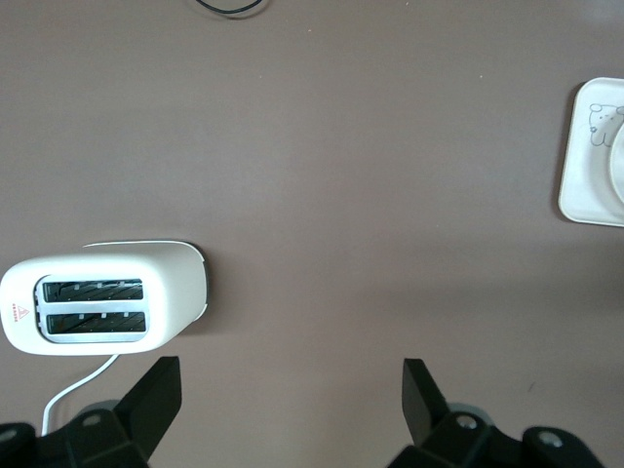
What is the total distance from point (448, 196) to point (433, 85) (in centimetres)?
17.7

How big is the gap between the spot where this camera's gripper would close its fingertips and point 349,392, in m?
0.514

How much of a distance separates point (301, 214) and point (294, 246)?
53 mm

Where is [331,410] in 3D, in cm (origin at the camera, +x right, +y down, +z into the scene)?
(2.7, 29.3, 63.7)

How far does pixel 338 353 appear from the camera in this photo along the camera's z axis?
0.629 m

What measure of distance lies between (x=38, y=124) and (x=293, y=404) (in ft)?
2.054

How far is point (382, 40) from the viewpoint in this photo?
1.931 ft

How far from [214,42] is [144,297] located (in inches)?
16.04

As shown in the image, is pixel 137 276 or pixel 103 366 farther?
pixel 103 366

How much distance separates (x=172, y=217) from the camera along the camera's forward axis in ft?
2.029

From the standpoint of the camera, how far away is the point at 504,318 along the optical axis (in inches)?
24.32

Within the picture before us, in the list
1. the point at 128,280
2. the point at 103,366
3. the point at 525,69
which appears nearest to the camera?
the point at 128,280

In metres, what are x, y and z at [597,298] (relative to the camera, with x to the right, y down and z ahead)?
(0.461, 0.099, 0.611)

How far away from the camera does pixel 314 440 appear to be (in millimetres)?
642

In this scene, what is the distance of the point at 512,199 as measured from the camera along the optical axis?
1.977ft

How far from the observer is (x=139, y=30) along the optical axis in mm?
596

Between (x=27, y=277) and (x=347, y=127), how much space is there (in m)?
0.486

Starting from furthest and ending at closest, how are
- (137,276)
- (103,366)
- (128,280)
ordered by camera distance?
(103,366)
(128,280)
(137,276)

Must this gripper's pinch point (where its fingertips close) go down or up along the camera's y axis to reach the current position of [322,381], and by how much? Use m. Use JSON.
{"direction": "down", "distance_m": 0.179}

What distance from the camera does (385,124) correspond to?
598 mm

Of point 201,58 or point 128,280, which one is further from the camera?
point 201,58

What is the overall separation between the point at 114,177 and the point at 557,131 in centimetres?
71.6

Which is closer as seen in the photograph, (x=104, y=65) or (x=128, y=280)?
(x=128, y=280)

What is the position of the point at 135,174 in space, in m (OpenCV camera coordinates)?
(-0.294, -0.105, 0.614)

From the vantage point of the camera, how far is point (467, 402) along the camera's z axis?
24.82 inches

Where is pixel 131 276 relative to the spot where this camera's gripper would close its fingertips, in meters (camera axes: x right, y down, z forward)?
(-0.219, -0.015, 0.305)

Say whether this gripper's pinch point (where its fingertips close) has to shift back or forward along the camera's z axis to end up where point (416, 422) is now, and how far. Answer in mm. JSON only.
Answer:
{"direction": "back", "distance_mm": 35}
